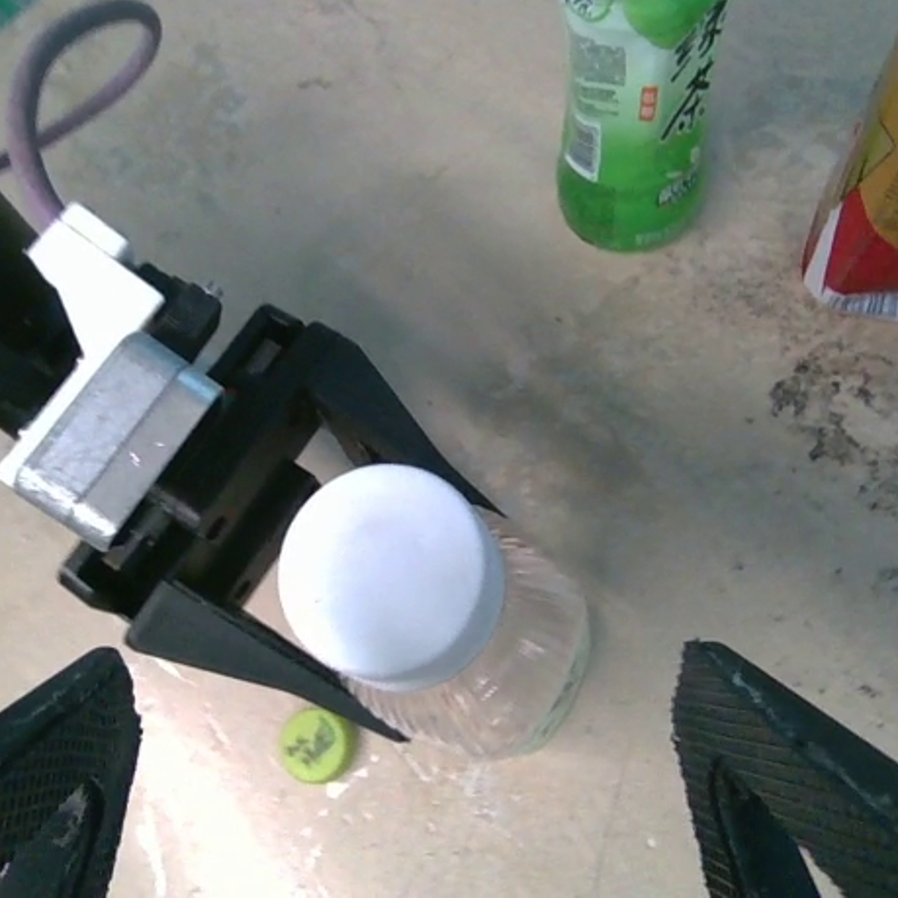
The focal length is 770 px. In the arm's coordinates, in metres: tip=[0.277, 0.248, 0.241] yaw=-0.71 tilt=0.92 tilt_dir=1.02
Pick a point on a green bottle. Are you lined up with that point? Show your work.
Green bottle: pixel (642, 16)
Spot straight below the gripper: (495, 722)
Error right in the image ≈ 0.062 m
Error up in the image ≈ 0.215 m
Image right, in the arm's axes = (cos(yaw), sin(yaw)) = (cos(-0.71), sin(-0.71)) = (0.758, -0.652)
Image up, in the arm's axes = (-sin(yaw), cos(yaw)) = (0.652, 0.758)
Move = error right × image right + error up × image up = 0.062 × (0.758, -0.652) + 0.215 × (0.652, 0.758) = (0.187, 0.123) m
Target = tip + move = (0.277, 0.248) + (0.187, 0.123) = (0.464, 0.371) m
Length of the move = √(0.187² + 0.123²) = 0.224 m
Lined up (within 0.02 m)? 0.224 ≥ 0.02, so no
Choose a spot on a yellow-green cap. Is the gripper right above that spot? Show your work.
Yellow-green cap: pixel (317, 740)
Spot straight below the gripper: (495, 722)
Error right in the image ≈ -0.087 m
Error up in the image ≈ -0.001 m
Image right, in the arm's axes = (cos(yaw), sin(yaw)) = (cos(-0.71), sin(-0.71)) = (0.758, -0.652)
Image up, in the arm's axes = (-sin(yaw), cos(yaw)) = (0.652, 0.758)
Move = error right × image right + error up × image up = -0.087 × (0.758, -0.652) + (-0.001) × (0.652, 0.758) = (-0.067, 0.056) m
Target = tip + move = (0.277, 0.248) + (-0.067, 0.056) = (0.210, 0.304) m
Length of the move = √((-0.067)² + 0.056²) = 0.087 m
Lined up (within 0.02 m)? 0.087 ≥ 0.02, so no
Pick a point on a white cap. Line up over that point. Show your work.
White cap: pixel (390, 564)
Spot straight below the gripper: (495, 722)
Error right in the image ≈ -0.009 m
Error up in the image ≈ 0.023 m
Image right, in the arm's axes = (cos(yaw), sin(yaw)) = (cos(-0.71), sin(-0.71)) = (0.758, -0.652)
Image up, in the arm's axes = (-sin(yaw), cos(yaw)) = (0.652, 0.758)
Move = error right × image right + error up × image up = -0.009 × (0.758, -0.652) + 0.023 × (0.652, 0.758) = (0.008, 0.023) m
Target = tip + move = (0.277, 0.248) + (0.008, 0.023) = (0.285, 0.271) m
Length of the move = √(0.008² + 0.023²) = 0.024 m
Lined up already (within 0.02 m)? 0.024 ≥ 0.02, so no
